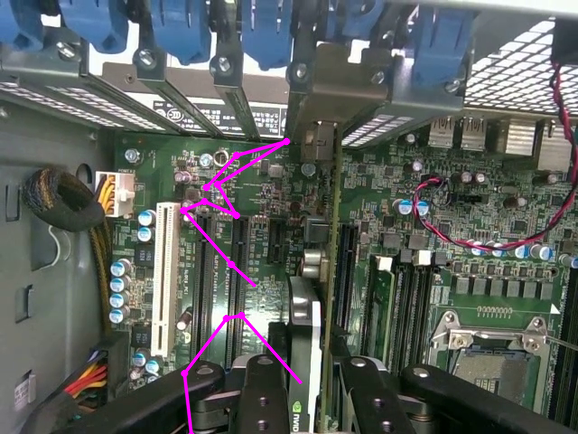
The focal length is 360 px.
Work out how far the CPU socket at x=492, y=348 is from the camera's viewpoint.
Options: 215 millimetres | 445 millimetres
215 millimetres

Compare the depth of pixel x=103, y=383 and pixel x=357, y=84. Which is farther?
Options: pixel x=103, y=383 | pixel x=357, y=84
pixel x=103, y=383

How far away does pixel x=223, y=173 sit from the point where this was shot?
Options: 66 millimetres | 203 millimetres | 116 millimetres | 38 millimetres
203 millimetres

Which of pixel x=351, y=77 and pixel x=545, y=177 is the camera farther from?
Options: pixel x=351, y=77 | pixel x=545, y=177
pixel x=545, y=177

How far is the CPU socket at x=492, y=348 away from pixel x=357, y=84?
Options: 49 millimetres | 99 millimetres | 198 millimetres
198 millimetres

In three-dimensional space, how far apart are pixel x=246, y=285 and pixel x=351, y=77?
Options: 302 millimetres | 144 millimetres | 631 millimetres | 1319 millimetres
144 millimetres

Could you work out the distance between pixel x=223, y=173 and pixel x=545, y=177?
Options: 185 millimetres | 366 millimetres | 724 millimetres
185 millimetres

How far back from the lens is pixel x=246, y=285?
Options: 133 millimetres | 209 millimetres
209 millimetres

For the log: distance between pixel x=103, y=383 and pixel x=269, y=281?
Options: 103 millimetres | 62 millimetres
103 millimetres

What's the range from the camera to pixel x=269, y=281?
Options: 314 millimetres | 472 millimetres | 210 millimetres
210 millimetres

